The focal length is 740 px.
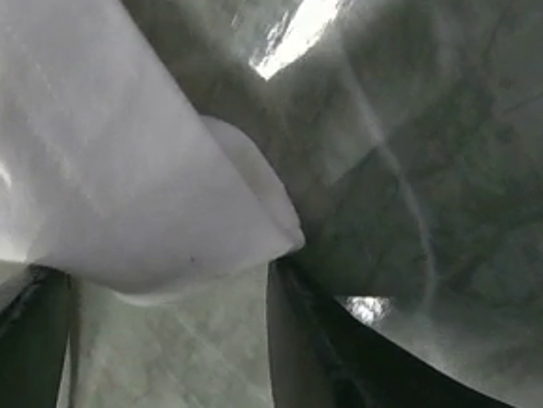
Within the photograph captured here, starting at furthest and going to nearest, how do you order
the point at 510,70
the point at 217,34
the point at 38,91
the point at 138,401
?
the point at 138,401 → the point at 38,91 → the point at 217,34 → the point at 510,70

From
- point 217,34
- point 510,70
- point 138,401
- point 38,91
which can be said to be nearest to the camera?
point 510,70

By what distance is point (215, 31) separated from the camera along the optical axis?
0.128m

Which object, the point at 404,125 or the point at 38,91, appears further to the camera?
the point at 38,91

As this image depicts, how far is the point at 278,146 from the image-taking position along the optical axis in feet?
0.442

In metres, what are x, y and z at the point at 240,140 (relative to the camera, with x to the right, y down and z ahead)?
(-0.006, -0.012, 0.138)

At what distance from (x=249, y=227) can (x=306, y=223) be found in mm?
12

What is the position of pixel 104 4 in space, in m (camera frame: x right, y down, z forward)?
(-0.031, -0.037, 0.135)

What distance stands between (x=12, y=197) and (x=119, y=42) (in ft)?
0.168

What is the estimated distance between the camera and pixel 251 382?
0.177m

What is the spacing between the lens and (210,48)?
131 mm

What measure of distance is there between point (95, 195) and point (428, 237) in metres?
0.071

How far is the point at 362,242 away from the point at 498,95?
0.127 feet

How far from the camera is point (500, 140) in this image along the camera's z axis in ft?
0.369

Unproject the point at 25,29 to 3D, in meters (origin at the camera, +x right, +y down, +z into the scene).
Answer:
(-0.050, -0.035, 0.144)

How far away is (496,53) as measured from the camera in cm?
10.6

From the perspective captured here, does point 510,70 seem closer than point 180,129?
Yes

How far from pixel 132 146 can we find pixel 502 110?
2.84 inches

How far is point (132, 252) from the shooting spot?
16.2 centimetres

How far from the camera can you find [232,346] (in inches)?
6.81

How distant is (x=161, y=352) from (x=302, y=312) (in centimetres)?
8.9

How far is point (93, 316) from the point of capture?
0.200 metres

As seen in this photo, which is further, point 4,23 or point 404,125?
point 4,23
